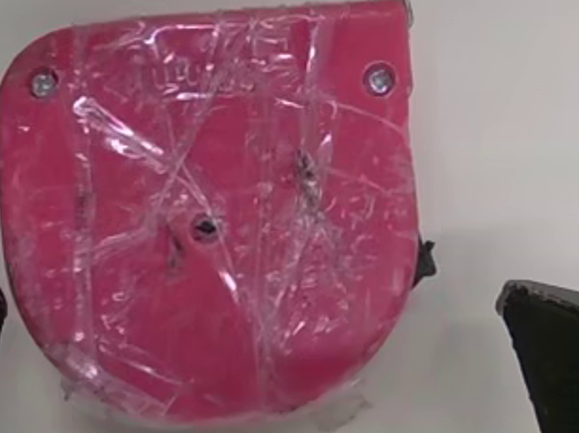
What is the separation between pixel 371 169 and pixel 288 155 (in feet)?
0.034

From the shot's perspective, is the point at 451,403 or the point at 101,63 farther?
the point at 451,403

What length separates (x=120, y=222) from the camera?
89 millimetres

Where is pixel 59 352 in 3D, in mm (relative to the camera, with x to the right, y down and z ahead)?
(-29, 17, 89)

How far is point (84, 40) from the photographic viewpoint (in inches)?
3.54

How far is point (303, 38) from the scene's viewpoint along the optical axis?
0.310ft

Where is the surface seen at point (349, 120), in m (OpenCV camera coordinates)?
(0.007, -0.012, 0.094)

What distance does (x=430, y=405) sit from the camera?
0.113 meters

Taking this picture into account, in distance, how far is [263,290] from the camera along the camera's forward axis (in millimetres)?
91

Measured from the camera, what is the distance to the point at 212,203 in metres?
0.090

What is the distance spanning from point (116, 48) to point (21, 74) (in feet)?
0.040

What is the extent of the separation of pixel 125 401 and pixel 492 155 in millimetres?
68

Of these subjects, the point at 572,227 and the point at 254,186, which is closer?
the point at 254,186

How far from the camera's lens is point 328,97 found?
0.094 metres

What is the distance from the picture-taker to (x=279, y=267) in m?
0.092
